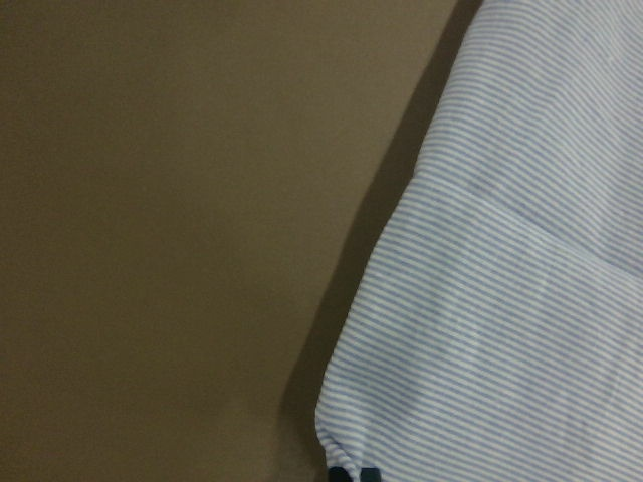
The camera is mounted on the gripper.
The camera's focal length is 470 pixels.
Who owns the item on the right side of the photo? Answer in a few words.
Can't tell from the photo.
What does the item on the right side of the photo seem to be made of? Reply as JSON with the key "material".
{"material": "fabric"}
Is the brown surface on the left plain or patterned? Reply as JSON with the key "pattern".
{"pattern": "plain"}
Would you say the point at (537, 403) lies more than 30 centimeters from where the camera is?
no
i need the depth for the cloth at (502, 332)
16.6 centimeters
